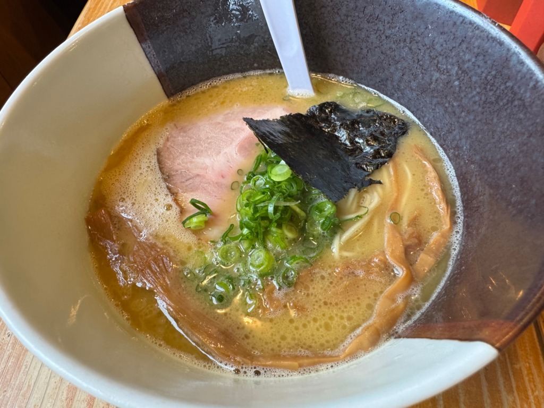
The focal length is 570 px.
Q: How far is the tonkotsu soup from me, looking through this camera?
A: Somewhere near 23.1 centimetres.
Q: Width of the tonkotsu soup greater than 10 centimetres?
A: Yep
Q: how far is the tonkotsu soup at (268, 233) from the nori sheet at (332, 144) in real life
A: Straight line: 5.4 centimetres.
